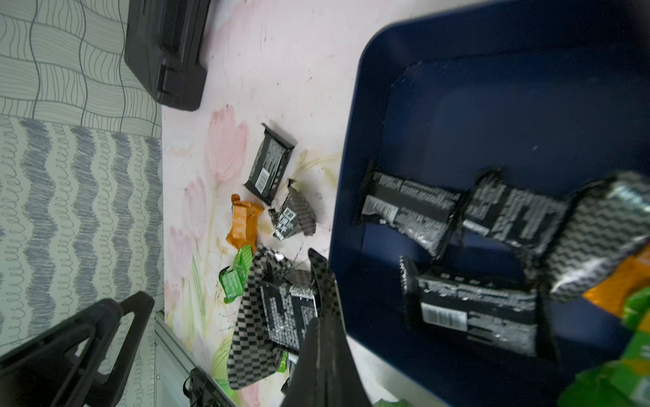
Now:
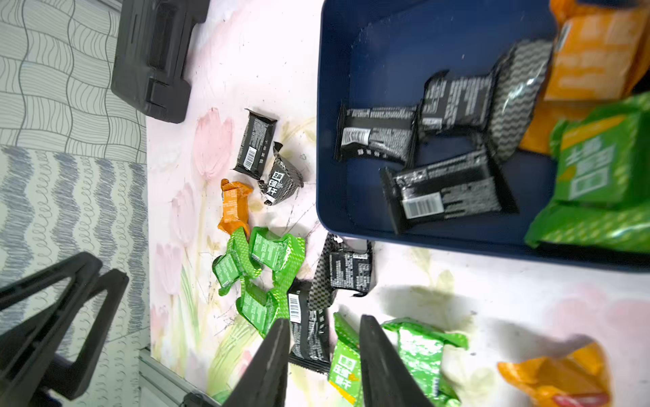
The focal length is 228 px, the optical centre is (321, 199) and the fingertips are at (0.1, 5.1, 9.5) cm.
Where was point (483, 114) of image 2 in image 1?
[544, 244]
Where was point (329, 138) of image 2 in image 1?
[349, 197]
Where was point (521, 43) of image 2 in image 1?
[625, 175]
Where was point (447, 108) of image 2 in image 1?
[499, 221]
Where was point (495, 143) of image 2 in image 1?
[549, 284]
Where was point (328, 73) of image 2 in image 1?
[360, 123]
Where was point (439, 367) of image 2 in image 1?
out of view
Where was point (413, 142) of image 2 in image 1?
[446, 238]
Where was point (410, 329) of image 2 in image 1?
out of view
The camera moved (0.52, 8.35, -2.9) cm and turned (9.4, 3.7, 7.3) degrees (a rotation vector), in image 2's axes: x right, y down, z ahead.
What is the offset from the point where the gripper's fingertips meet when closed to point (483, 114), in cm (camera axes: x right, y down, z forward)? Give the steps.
Match in image 1: (544, 244)
Lens distortion: small
Corrected for the turn = (544, 244) rotated by (-9.4, -3.7, -7.3) degrees = (530, 253)
Parallax in y = 253 - 114 = 139 px
Pixels from centre = 253 - 199 = 54 px
Depth = (focal length × move down - pixels from centre × move ahead) / parallax = (228 × 8.35 - 54 × (-2.9)) / 139 = (1903.8 - (-156.6)) / 139 = 2060.4 / 139 = 14.8 cm
Right of the camera ≈ 10.6 cm
Down from the camera ≈ -5.2 cm
Offset = (right, down, depth) - fingertips = (10.6, -5.2, 14.8) - (0.1, 5.1, 9.5) = (10.5, -10.3, 5.3) cm
If I closed now, would that point be between the fingertips? no
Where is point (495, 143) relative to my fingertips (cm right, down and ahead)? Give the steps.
Match in image 1: (549, 284)
Lens distortion: small
Corrected for the turn = (549, 284) rotated by (-9.4, -3.7, -7.3) degrees = (546, 293)
Parallax in y = 293 - 143 = 150 px
Pixels from centre = 293 - 199 = 94 px
Depth = (focal length × move down - pixels from centre × move ahead) / parallax = (228 × 8.35 - 94 × (-2.9)) / 150 = (1903.8 - (-272.6)) / 150 = 2176.4 / 150 = 14.5 cm
Right of the camera ≈ 11.1 cm
Down from the camera ≈ -3.3 cm
Offset = (right, down, depth) - fingertips = (11.1, -3.3, 14.5) - (0.1, 5.1, 9.5) = (11.0, -8.4, 5.0) cm
If I closed now, would that point be between the fingertips? no
